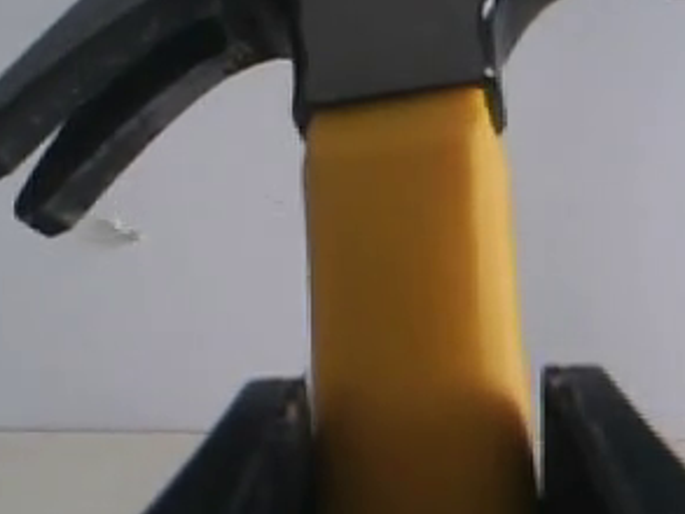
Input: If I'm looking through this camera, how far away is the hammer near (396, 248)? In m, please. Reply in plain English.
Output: The depth of the hammer near (396, 248) is 0.107 m.
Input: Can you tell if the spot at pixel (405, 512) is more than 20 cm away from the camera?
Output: No
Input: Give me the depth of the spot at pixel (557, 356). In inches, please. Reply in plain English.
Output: The spot at pixel (557, 356) appears at a camera distance of 24.4 in.
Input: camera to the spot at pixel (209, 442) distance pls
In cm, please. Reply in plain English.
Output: In camera coordinates, the spot at pixel (209, 442) has a depth of 10.3 cm.
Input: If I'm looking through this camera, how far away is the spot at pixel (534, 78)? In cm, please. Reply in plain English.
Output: The camera is separated from the spot at pixel (534, 78) by 52.5 cm.
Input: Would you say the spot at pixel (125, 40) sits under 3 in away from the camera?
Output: No
